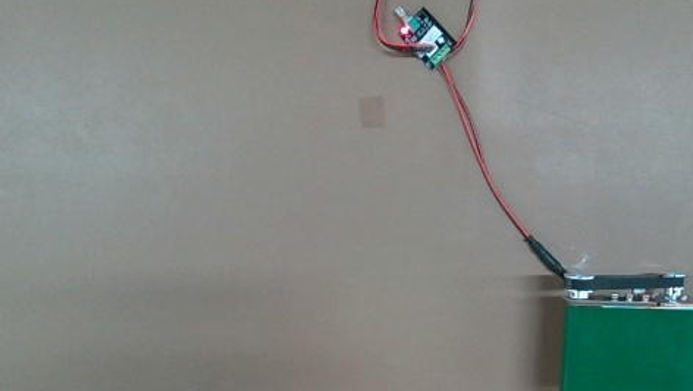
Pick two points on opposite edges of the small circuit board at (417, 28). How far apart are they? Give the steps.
Actual size: about 6.7 cm
Endpoints: (398, 7), (446, 58)
Apparent size = sqrt((446 - 398)^2 + (58 - 7)^2) = 70 px
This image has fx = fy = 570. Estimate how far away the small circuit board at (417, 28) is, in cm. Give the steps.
Depth = focal length * actual size / apparent size = 570 * 6.7 / 70 = 54.6 cm
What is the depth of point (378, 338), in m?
0.60
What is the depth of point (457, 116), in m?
0.56
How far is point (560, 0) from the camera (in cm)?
54.4
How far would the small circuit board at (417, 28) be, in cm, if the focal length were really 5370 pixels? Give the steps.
Depth = focal length * actual size / apparent size = 5370 * 6.7 / 70 = 514.0 cm
